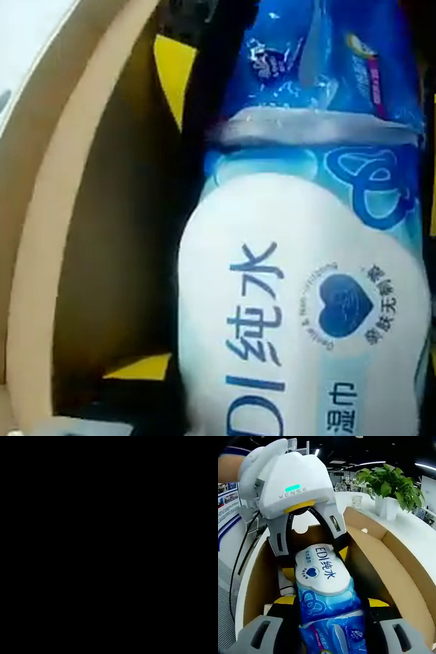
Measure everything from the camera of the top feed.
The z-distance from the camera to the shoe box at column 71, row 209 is 0.08 meters.
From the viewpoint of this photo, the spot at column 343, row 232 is 0.08 meters away.
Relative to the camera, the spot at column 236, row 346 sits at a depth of 0.08 meters.
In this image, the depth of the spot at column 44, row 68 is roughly 0.20 meters.
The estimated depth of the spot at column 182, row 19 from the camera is 0.09 meters.
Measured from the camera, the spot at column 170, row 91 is 0.10 meters away.
